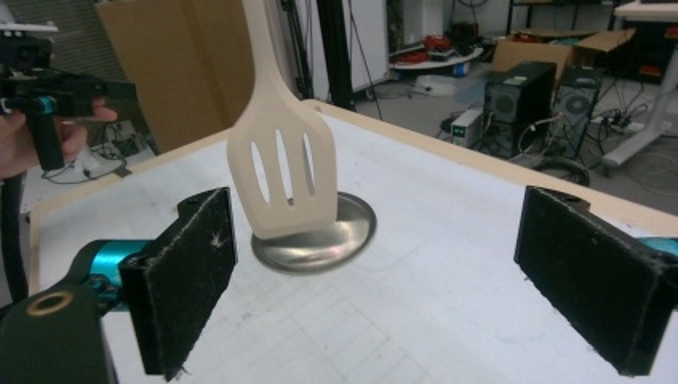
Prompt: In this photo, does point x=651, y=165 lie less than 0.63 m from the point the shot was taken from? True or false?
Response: false

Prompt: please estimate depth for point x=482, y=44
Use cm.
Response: 318.5 cm

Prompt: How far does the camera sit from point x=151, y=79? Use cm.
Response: 173.8 cm

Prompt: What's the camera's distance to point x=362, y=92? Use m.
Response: 2.726 m

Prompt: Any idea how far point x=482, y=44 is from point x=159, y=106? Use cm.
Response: 279.9 cm

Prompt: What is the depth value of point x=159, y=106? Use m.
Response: 1.809 m

